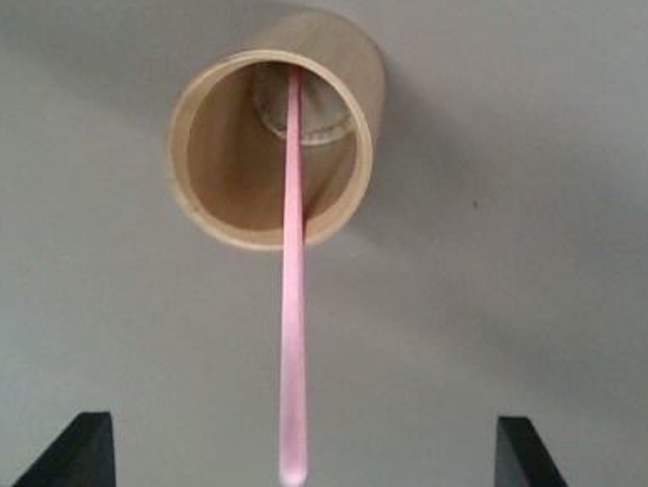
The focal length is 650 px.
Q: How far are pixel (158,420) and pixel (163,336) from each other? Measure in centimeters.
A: 7.3 centimeters
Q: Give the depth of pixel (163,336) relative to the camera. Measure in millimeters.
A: 447 millimeters
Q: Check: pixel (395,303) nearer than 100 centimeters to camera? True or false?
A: True
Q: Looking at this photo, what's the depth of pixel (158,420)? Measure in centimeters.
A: 48.0 centimeters
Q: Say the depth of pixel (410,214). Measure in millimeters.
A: 385 millimeters
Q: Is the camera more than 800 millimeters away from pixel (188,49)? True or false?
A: False
